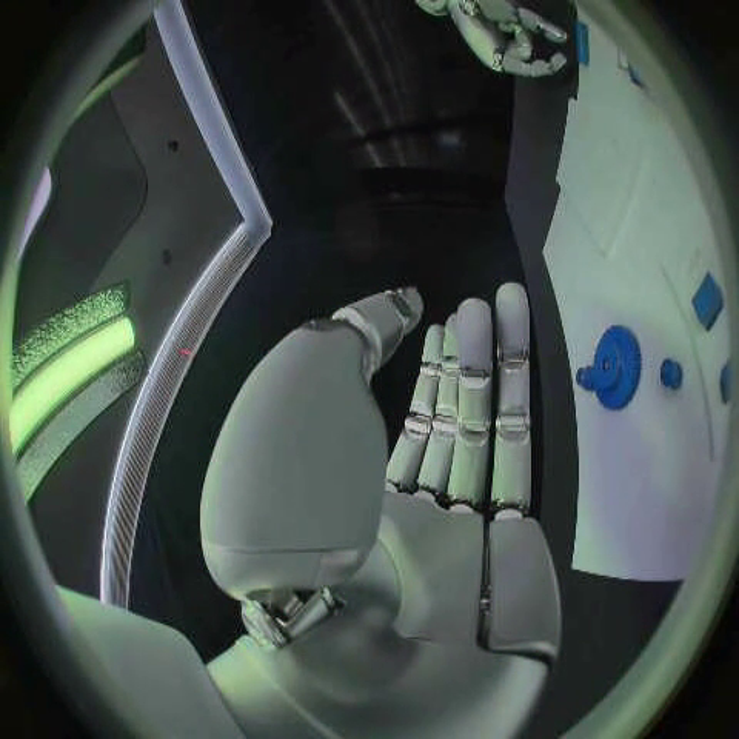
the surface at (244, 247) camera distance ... 132 centimetres
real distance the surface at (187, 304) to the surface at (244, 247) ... 55 centimetres
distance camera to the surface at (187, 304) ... 103 centimetres
